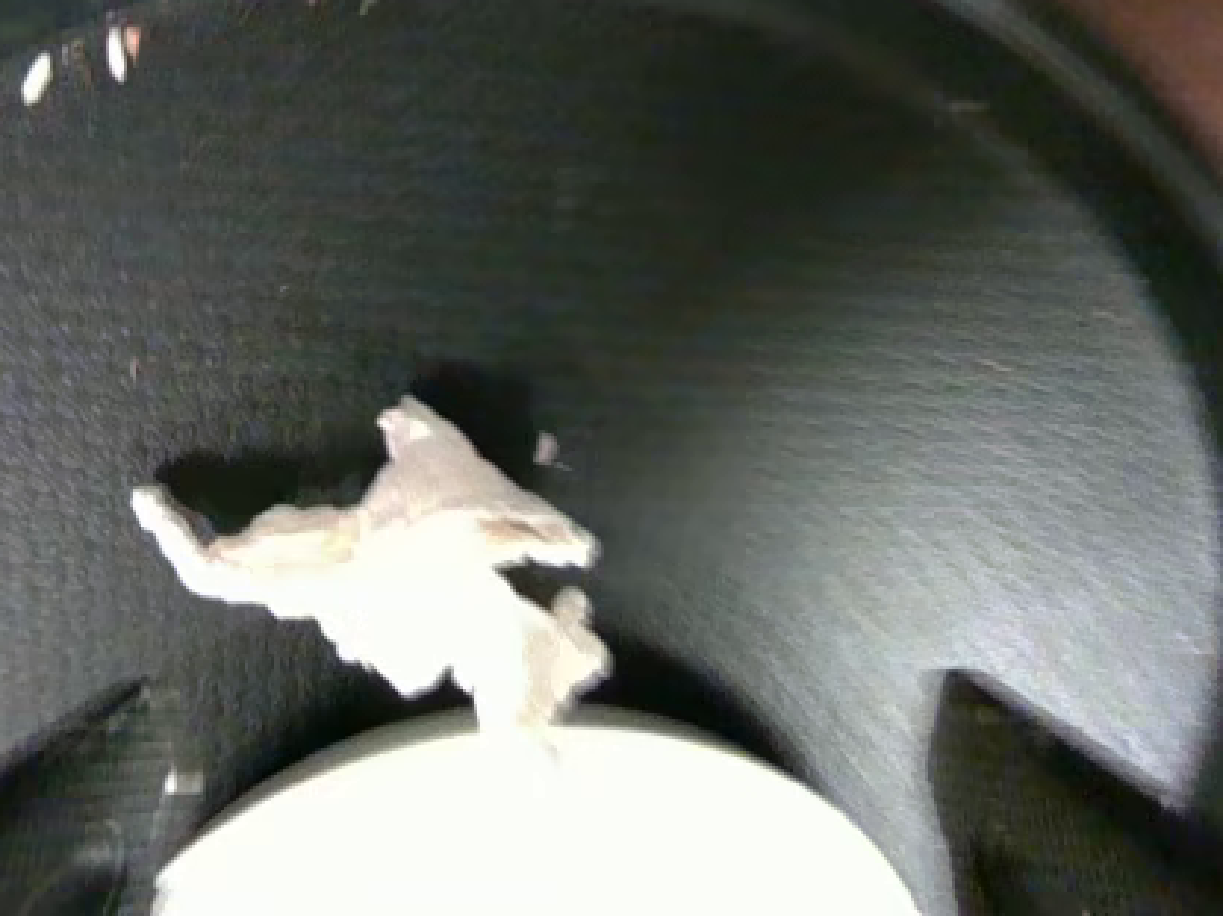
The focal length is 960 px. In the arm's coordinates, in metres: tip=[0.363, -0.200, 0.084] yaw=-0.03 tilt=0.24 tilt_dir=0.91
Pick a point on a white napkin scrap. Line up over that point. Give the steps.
White napkin scrap: pixel (396, 564)
Spot straight below the gripper: (500, 502)
Gap right in the image: about -0.017 m
Gap up in the image: about -0.011 m
Image right, in the arm's axes = (cos(yaw), sin(yaw)) = (cos(-0.03), sin(-0.03)) = (1.000, -0.030)
Image up, in the arm's axes = (-sin(yaw), cos(yaw)) = (0.030, 1.000)
Move = gap right * image right + gap up * image up = -0.017 * (1.000, -0.030) + (-0.011) * (0.030, 1.000) = (-0.017, -0.010) m
Goal = tip + move = (0.363, -0.200) + (-0.017, -0.010) = (0.346, -0.210) m
Distance to move = sqrt((-0.017)^2 + (-0.010)^2) = 0.01972 m
Lined up to begin with (within 0.02 m)? 0.01972 < 0.02, so yes
